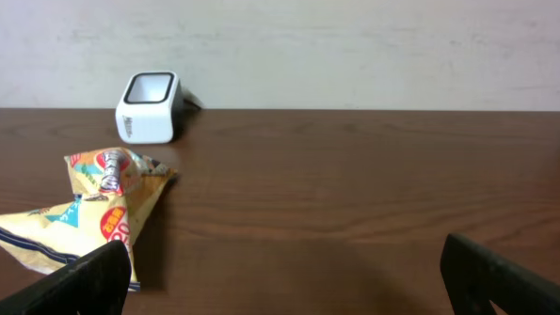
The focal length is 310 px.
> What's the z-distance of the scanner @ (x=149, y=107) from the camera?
About 47.4 cm.
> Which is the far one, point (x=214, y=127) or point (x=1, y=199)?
Point (x=214, y=127).
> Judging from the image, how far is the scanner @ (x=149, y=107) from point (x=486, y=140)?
About 54.1 cm.
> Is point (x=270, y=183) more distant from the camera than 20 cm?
Yes.
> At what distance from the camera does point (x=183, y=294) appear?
About 26.7 cm.
